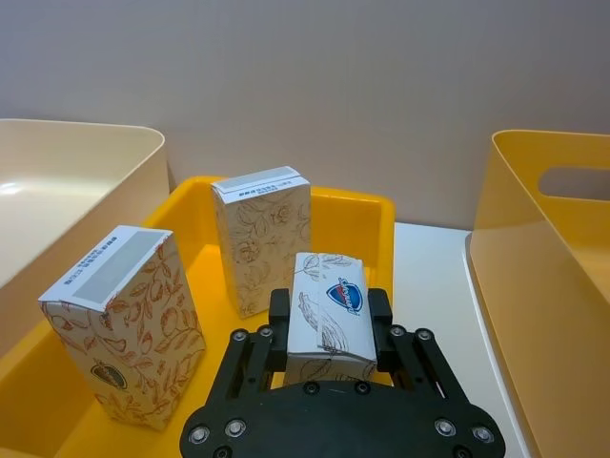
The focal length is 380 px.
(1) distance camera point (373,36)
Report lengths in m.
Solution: 0.317
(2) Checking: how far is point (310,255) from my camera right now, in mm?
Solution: 176
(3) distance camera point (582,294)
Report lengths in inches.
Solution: 6.5
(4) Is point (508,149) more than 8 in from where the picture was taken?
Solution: Yes
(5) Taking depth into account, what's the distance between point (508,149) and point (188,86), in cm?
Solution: 30.5
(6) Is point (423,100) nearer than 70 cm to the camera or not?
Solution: Yes
